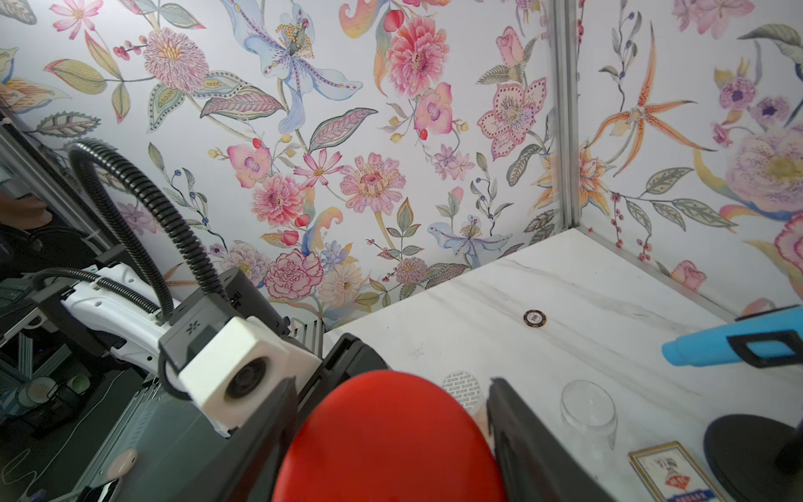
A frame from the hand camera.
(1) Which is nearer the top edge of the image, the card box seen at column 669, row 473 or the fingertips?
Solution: the fingertips
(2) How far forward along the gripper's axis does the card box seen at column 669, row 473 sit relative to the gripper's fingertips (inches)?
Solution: roughly 4.7 inches
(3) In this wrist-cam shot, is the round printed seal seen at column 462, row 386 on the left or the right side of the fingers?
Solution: right
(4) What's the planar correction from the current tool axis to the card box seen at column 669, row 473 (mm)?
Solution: right by 320 millimetres, down by 283 millimetres
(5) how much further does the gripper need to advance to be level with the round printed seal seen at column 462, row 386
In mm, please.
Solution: roughly 198 millimetres
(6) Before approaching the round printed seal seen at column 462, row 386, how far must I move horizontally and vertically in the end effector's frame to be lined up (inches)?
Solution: right by 3.7 inches, down by 9.8 inches
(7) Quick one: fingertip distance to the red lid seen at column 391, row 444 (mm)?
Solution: roughly 15 millimetres
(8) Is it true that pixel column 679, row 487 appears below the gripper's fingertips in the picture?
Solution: yes
